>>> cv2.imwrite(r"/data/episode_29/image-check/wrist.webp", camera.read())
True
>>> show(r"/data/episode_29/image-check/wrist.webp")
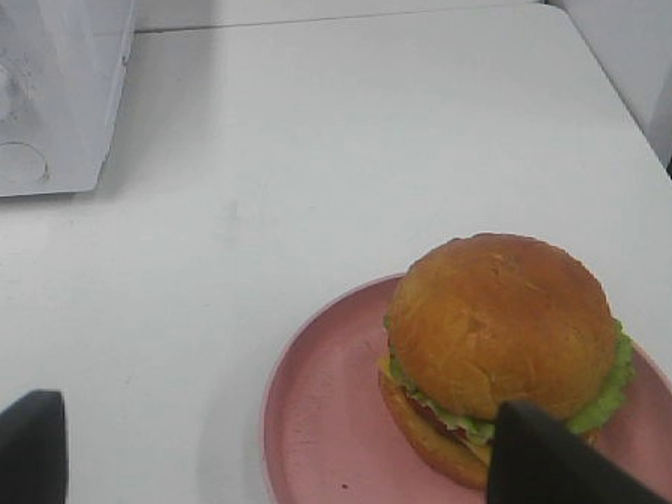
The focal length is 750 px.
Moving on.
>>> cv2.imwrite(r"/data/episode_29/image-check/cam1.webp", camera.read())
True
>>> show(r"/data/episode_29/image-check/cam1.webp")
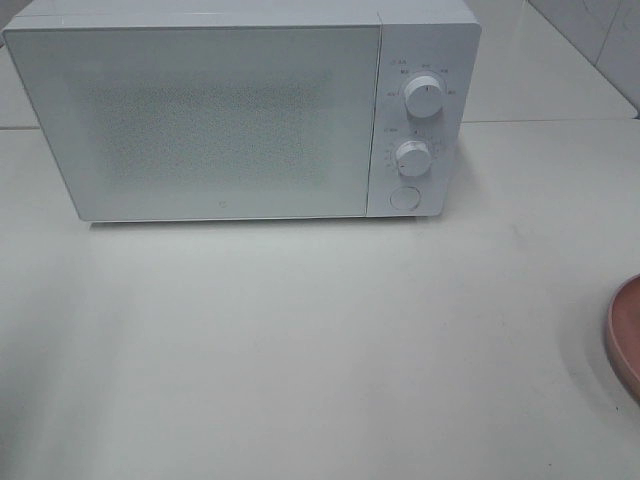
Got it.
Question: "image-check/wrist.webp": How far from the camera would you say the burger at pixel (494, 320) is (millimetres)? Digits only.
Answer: 328

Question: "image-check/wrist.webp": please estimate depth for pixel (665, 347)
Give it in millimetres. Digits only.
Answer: 438

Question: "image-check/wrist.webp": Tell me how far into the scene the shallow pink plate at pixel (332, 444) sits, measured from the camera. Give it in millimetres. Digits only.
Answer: 391

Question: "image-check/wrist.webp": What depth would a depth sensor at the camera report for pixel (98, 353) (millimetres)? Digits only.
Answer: 439

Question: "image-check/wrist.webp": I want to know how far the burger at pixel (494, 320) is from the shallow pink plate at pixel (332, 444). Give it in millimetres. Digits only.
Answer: 117

